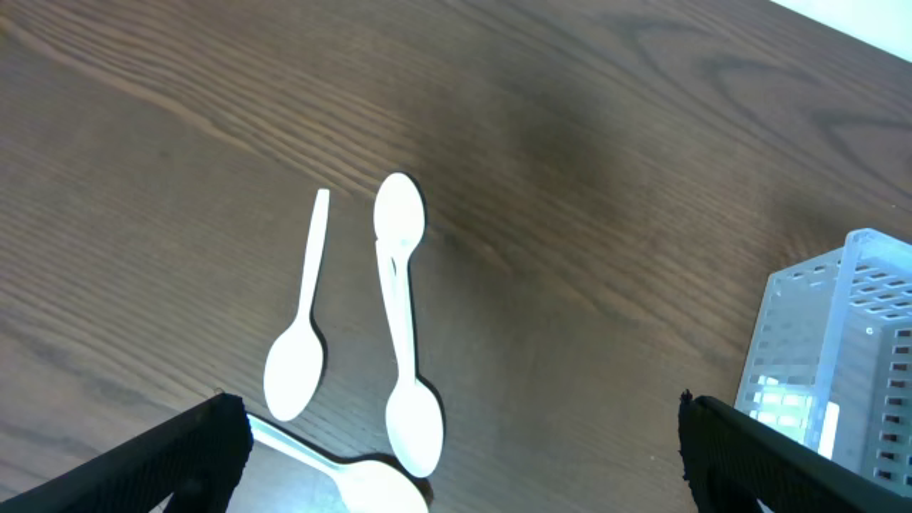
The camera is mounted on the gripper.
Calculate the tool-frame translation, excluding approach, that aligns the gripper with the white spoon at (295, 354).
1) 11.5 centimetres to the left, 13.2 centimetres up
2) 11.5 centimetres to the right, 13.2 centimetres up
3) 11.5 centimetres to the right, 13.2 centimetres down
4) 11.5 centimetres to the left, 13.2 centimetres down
4
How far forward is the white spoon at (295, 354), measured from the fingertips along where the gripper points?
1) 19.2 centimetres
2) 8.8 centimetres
1
